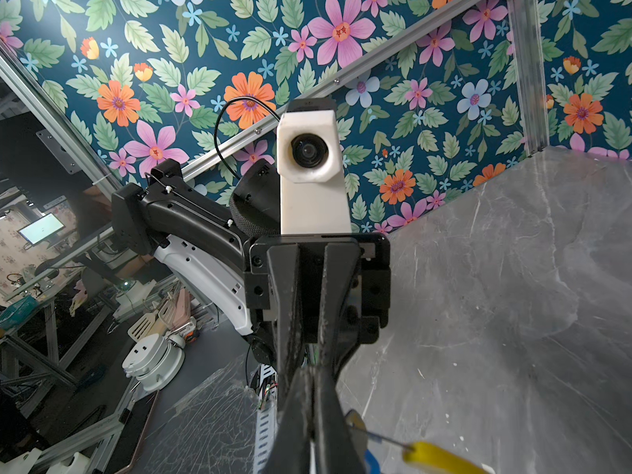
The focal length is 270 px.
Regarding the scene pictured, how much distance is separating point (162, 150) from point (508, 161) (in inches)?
36.70

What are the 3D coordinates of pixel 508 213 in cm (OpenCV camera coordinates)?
(41.5, -4.8, 58.1)

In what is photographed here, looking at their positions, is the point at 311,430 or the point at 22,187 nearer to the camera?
the point at 311,430

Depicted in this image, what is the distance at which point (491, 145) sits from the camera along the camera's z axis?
74.2 cm

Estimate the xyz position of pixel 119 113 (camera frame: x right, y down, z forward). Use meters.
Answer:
(-0.451, -0.266, 0.594)

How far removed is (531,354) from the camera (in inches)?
14.59

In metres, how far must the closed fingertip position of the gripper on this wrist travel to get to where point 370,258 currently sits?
0.11

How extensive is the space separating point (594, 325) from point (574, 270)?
0.10m

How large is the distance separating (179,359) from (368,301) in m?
0.71

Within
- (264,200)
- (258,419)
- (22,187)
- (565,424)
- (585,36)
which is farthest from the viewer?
(22,187)

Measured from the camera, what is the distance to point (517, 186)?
0.63 m

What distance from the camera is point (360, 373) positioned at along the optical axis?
1.539 feet

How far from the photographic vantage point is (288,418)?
6.9 cm

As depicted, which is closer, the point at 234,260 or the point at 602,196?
the point at 234,260

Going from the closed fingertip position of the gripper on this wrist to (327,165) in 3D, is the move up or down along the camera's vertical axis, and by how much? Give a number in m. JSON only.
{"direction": "up", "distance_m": 0.088}

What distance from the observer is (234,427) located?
50.1 centimetres

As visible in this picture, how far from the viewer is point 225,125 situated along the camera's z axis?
635 mm

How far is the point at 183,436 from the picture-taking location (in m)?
0.54

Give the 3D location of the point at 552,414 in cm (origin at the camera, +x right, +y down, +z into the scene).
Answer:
(27.2, 19.2, 31.7)

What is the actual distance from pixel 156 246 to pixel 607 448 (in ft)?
1.88

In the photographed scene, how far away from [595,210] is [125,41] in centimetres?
97.0

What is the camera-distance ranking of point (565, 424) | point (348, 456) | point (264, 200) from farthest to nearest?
point (565, 424) → point (264, 200) → point (348, 456)

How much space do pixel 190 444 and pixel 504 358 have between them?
563 mm

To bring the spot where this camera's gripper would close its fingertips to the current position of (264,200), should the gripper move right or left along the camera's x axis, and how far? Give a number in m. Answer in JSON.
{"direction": "left", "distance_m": 0.047}

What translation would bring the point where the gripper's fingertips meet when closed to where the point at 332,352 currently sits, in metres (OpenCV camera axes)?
(0.010, -0.002, 0.017)

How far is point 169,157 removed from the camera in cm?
64.8

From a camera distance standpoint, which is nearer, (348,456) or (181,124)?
(348,456)
